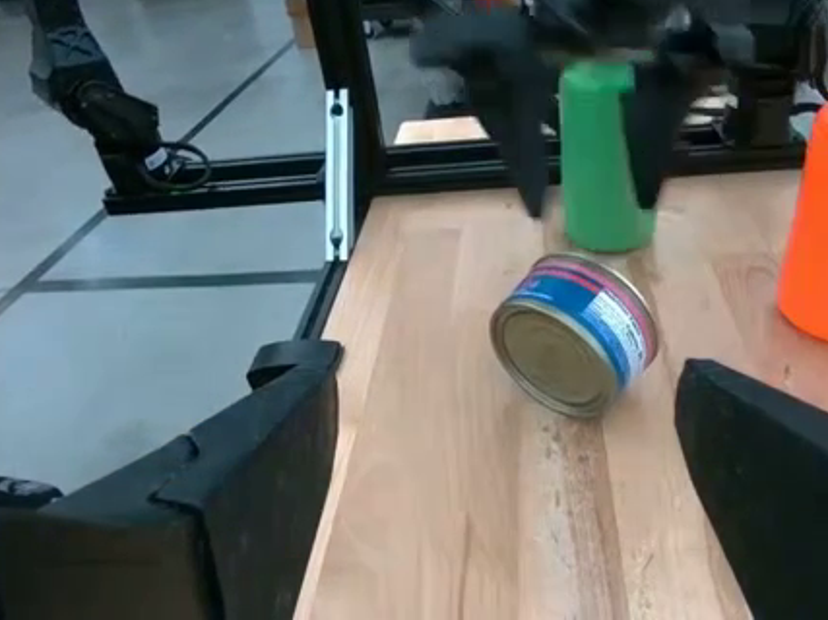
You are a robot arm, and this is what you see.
**Question:** Of the can and the green bottle, which lies nearer to the camera?
A. the can
B. the green bottle
**Answer:** A

**Question:** 110 millimetres wide hole, the can pass or not
A. Yes
B. No
**Answer:** A

**Question:** Please give distance of the green bottle at pixel (x=605, y=177) from the can at pixel (x=576, y=334).
A. 450 millimetres
B. 280 millimetres
C. 175 millimetres
**Answer:** C

